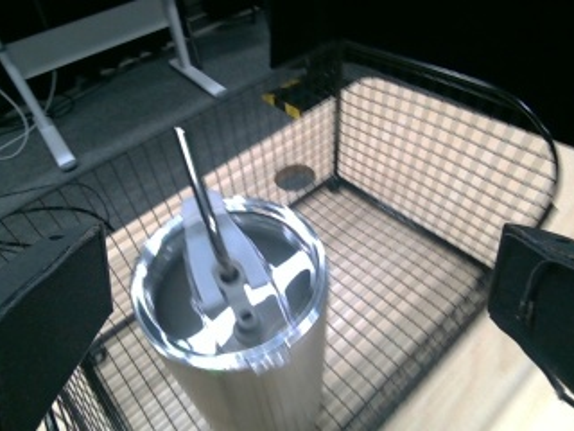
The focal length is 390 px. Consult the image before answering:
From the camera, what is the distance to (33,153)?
5.423ft

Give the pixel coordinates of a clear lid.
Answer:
(230,290)

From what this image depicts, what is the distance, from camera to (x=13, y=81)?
1.59 metres

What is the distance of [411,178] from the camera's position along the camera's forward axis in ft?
1.48

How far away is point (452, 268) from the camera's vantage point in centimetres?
36.8

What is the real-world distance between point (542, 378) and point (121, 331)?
0.34 m

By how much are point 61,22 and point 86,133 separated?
49.4cm

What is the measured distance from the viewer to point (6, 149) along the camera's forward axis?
5.511 feet

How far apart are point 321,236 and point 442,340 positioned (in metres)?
0.15

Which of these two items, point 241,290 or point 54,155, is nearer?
point 241,290

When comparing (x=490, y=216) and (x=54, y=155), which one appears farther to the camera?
(x=54, y=155)

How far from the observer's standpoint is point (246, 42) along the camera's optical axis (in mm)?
2284

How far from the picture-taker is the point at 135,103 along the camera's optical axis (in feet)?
6.17

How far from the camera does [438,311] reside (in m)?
0.34

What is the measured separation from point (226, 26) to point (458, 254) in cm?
250.4

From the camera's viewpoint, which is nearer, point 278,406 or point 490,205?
point 278,406

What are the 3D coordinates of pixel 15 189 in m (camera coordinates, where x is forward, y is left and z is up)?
(1.490, 1.089, 0.105)

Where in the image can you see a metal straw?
(201, 191)

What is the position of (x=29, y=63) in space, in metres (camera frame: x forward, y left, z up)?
(1.623, 1.123, 0.662)
